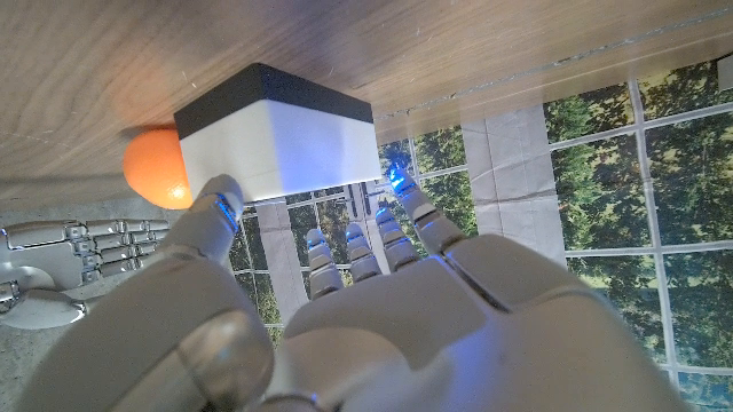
Operator: Find the puzzle in the camera frame (x right, y up, z backward) and report its coordinates in centimetres.
Robot: (-5.6, 5.1, -18.0)
